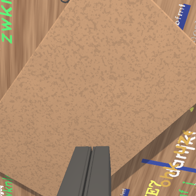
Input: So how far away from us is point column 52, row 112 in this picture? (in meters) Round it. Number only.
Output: 0.17
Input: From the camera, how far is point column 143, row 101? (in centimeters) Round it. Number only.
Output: 15
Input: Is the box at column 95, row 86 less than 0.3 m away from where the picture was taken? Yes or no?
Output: yes
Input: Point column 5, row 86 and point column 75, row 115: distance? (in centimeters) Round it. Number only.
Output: 7
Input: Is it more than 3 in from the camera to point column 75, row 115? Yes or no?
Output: yes
